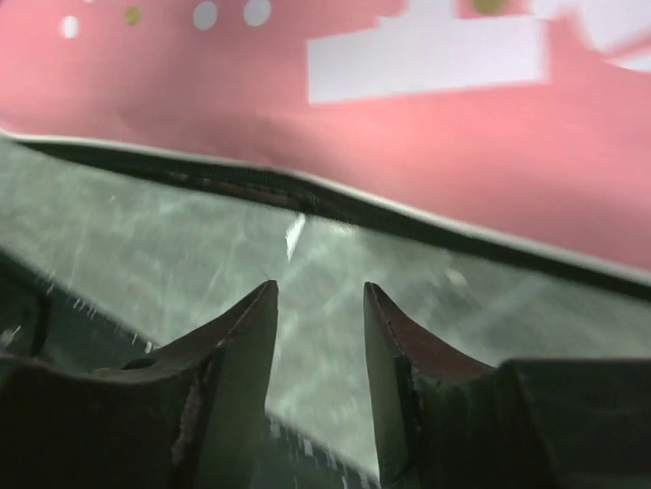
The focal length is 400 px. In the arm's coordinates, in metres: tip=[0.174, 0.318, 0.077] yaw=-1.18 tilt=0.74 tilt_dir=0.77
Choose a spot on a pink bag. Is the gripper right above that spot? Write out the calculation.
Pink bag: pixel (489, 119)
Going straight down, the gripper lands at: (365, 254)
Error right in the image ≈ 0.057 m
Error up in the image ≈ 0.064 m
Image right, in the arm's axes = (cos(yaw), sin(yaw)) = (cos(-1.18), sin(-1.18)) = (0.381, -0.925)
Image up, in the arm's axes = (-sin(yaw), cos(yaw)) = (0.925, 0.381)
Move = error right × image right + error up × image up = 0.057 × (0.381, -0.925) + 0.064 × (0.925, 0.381) = (0.081, -0.028) m
New position = tip + move = (0.174, 0.318) + (0.081, -0.028) = (0.255, 0.290) m
Length of the move = √(0.081² + (-0.028)²) = 0.086 m
Lined up (within 0.02 m)? 0.086 ≥ 0.02, so no
